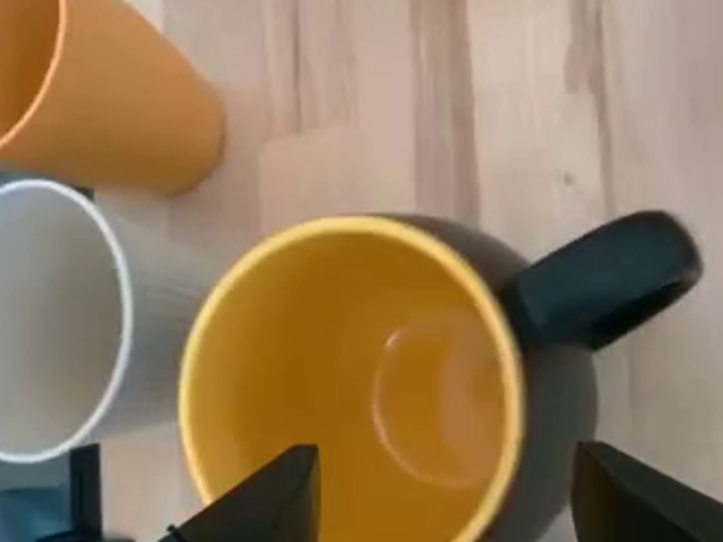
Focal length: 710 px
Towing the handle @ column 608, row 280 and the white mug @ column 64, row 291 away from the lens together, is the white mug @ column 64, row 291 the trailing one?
no
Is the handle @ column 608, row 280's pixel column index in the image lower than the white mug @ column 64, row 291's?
no
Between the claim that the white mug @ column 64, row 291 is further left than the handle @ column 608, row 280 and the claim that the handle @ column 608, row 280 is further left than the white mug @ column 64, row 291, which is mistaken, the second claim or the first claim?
the second claim
